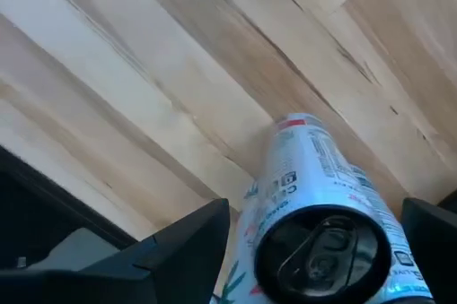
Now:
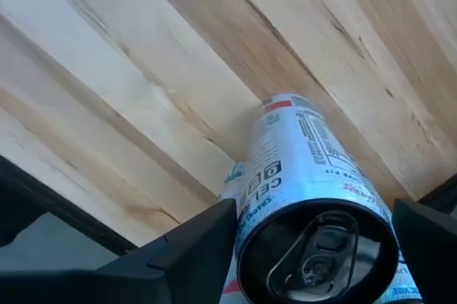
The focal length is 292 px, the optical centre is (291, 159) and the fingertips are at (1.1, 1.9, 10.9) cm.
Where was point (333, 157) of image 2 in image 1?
[341, 172]
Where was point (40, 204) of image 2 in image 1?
[77, 219]
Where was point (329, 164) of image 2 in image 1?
[337, 178]
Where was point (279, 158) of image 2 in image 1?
[294, 169]
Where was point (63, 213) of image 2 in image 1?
[97, 228]
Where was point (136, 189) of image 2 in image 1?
[163, 206]
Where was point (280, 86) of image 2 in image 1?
[292, 107]
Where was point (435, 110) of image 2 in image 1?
[439, 125]
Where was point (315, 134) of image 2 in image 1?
[326, 151]
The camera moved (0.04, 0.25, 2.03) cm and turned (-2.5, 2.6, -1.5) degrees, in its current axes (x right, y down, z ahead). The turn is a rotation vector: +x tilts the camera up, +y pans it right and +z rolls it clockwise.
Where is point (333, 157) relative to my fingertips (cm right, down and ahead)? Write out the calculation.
In image 1: (341, 172)
Lens distortion: small
Without the rotation = (341, 172) rotated by (2.5, -2.6, 1.5) degrees = (327, 160)
Shift in x = 327 - 333 = -6 px, too small to triangulate
Estimated depth ≈ 11.6 cm
Right of the camera = (x - centre x) * depth / focal length = (333 - 291) * 11.6 / 292 = 1.7 cm
Down from the camera = (y - centre y) * depth / focal length = (157 - 159) * 11.6 / 292 = -0.1 cm
From the fingertips = (right, down, depth) - fingertips = (1.7, -0.1, 11.6) - (1.1, 1.9, 10.9) = (0.6, -2.0, 0.7) cm
If I closed now, would that point be between the fingertips? maybe
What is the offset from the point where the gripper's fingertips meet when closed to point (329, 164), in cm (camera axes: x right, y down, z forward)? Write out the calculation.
In image 1: (337, 178)
Lens distortion: small
Without the rotation = (337, 178) rotated by (2.5, -2.6, 1.5) degrees = (323, 166)
Shift in x = 323 - 329 = -6 px, too small to triangulate
Estimated depth ≈ 10.8 cm
Right of the camera = (x - centre x) * depth / focal length = (329 - 291) * 10.8 / 292 = 1.4 cm
Down from the camera = (y - centre y) * depth / focal length = (164 - 159) * 10.8 / 292 = 0.2 cm
From the fingertips = (right, down, depth) - fingertips = (1.4, 0.2, 10.8) - (1.1, 1.9, 10.9) = (0.3, -1.7, -0.1) cm
If I closed now, would that point be between the fingertips? maybe
